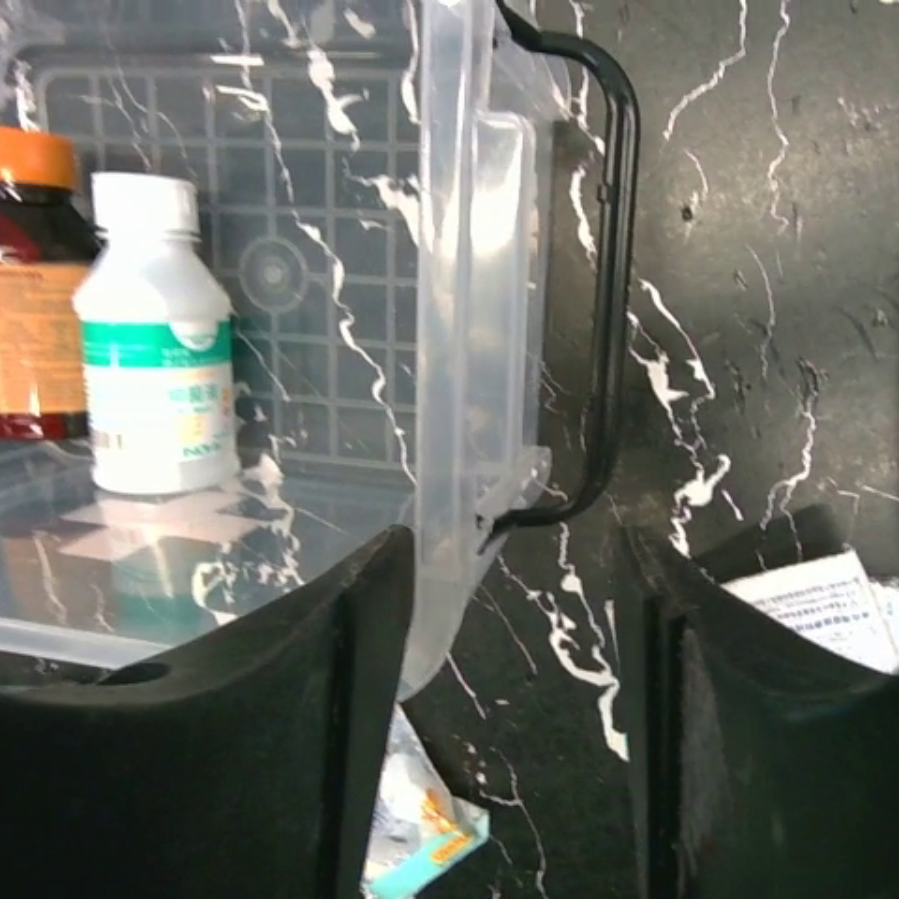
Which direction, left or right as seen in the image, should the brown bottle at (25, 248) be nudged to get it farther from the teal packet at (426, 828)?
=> left
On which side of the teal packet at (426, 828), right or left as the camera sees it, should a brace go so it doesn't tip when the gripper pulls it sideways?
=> right
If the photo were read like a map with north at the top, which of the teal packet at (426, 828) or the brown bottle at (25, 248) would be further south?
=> the teal packet
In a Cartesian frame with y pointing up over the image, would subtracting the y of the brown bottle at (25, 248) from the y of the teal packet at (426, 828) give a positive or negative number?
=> negative
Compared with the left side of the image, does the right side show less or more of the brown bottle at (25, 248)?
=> less
